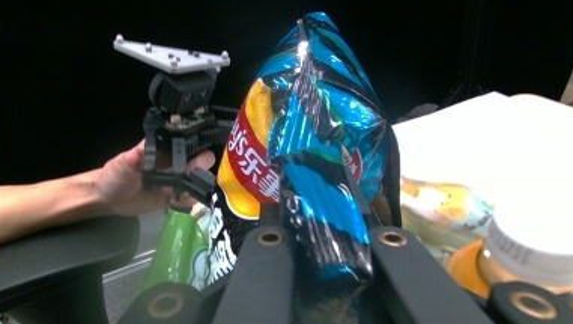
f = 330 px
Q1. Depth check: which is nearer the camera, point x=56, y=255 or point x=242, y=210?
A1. point x=242, y=210

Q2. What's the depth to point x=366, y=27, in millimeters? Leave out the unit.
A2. 1241

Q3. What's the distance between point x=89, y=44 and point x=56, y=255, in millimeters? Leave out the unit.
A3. 941

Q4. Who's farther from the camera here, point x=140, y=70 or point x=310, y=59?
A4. point x=140, y=70

